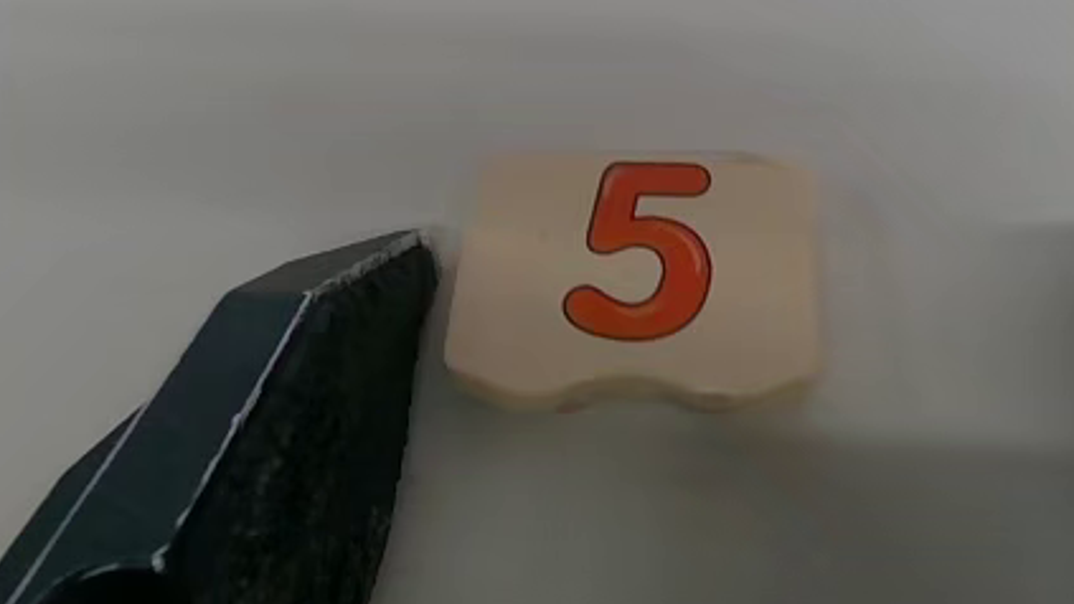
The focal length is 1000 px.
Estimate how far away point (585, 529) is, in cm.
8.7
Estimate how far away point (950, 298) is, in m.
0.100
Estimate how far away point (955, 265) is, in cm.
10.2
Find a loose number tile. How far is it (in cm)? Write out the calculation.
Position in the image: (638, 272)
Edges: (456, 278), (819, 282)
Size in pixels = sqrt((819 - 456)^2 + (282 - 278)^2) = 363 px
True size: about 3.6 cm
Distance from the camera = focal length * true size / size in pixels = 1000 * 3.6 / 363 = 9.9 cm
